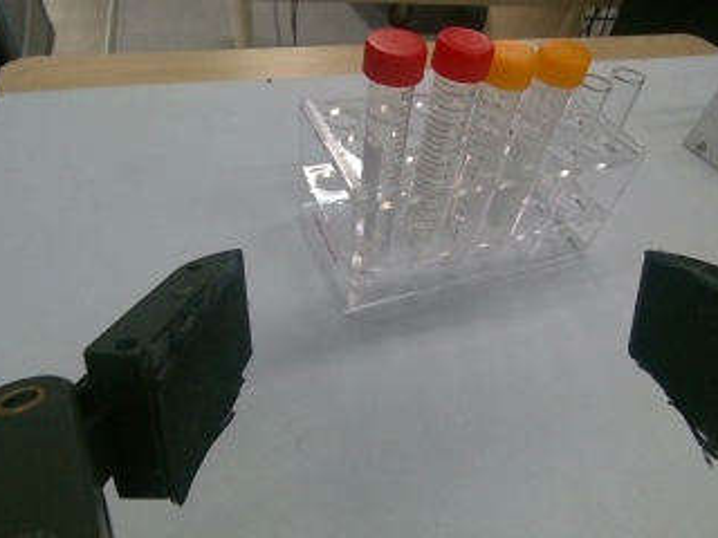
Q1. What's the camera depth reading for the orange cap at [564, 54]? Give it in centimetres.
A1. approximately 18.7 cm

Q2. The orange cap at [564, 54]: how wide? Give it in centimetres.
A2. approximately 1.8 cm

